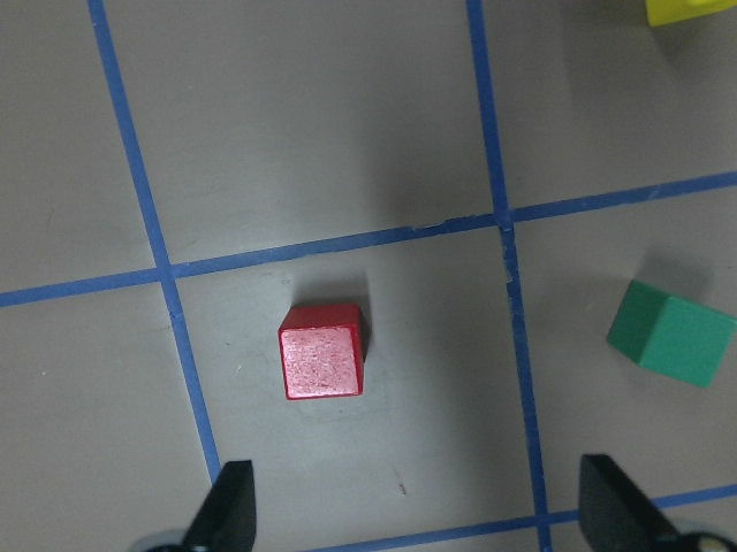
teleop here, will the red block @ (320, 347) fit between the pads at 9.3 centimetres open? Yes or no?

yes

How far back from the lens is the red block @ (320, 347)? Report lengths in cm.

about 33.0 centimetres

